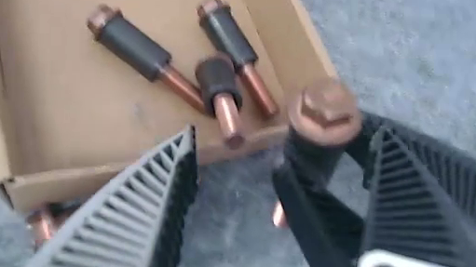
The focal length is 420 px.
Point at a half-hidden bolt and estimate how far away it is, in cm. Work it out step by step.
Pixel: (216, 20)
Edges: (205, 0), (278, 110)
Apparent span = √((278 - 205)² + (110 - 0)²) = 132 px
Physical span ≈ 7.1 cm
Depth = focal length × physical span / apparent span = 420 × 7.1 / 132 = 22.6 cm
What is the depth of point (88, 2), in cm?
22.3
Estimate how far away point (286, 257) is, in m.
0.192
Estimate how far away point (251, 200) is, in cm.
20.0
